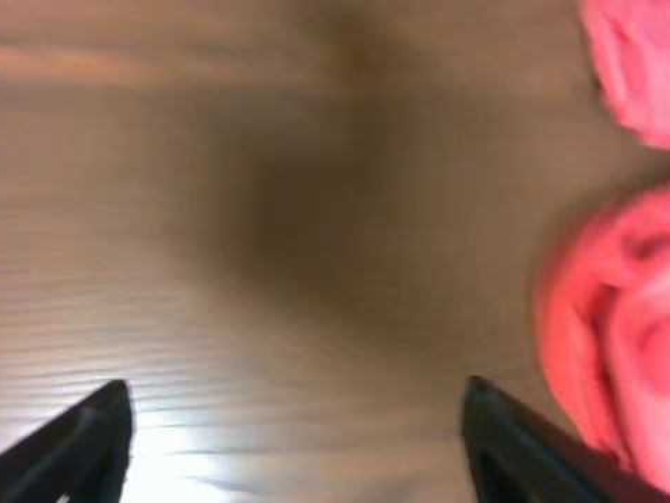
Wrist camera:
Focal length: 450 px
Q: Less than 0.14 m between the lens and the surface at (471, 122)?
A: No
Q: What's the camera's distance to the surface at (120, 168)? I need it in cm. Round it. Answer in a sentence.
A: The camera is separated from the surface at (120, 168) by 18 cm.
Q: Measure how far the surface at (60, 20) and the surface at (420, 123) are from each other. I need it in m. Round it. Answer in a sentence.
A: Between the surface at (60, 20) and the surface at (420, 123), the distance is 0.17 m.
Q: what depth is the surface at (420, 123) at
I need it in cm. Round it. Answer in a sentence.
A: The surface at (420, 123) lies at roughly 22 cm from the camera.
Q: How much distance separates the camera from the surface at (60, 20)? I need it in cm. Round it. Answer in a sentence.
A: In camera coordinates, the surface at (60, 20) has a depth of 18 cm.
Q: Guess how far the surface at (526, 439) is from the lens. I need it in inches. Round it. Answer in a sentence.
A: Along the camera's viewing axis, the surface at (526, 439) is 3 in out.
